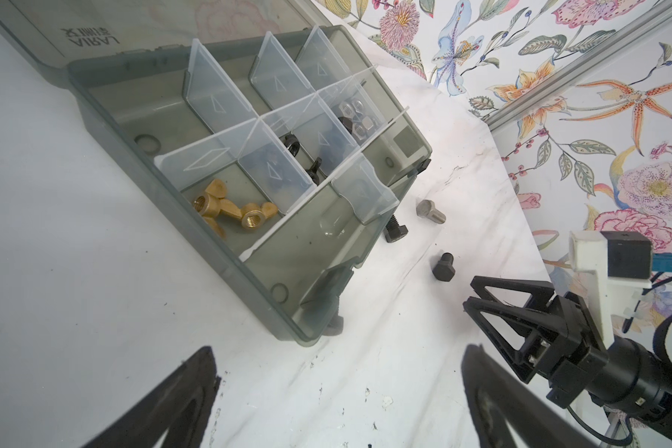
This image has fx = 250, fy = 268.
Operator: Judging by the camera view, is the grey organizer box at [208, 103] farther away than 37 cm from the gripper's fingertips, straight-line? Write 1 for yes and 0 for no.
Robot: 0
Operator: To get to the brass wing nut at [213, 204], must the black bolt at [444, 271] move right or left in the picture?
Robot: Left
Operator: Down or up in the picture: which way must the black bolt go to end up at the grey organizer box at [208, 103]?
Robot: Up
